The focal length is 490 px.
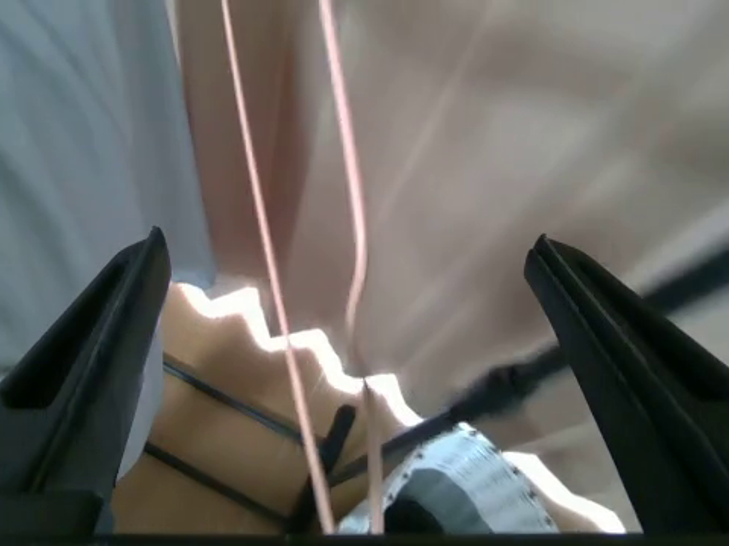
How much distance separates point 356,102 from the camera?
23.25 inches

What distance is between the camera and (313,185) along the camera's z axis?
0.74 meters

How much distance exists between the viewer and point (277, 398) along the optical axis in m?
1.05

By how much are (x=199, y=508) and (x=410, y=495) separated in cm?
40.4

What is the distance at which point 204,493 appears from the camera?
93.7 cm

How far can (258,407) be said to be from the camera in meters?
1.03

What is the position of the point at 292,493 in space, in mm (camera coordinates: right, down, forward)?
(-146, 442, 981)

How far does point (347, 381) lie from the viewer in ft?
3.63

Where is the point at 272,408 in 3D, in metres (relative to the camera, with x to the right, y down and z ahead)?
(-0.196, 0.287, 1.036)

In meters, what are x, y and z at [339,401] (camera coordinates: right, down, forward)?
(-0.057, 0.280, 1.086)

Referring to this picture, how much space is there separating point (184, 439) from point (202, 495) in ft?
0.37

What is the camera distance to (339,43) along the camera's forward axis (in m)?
0.53

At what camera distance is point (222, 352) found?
1060mm

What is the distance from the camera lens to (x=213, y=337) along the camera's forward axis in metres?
1.07
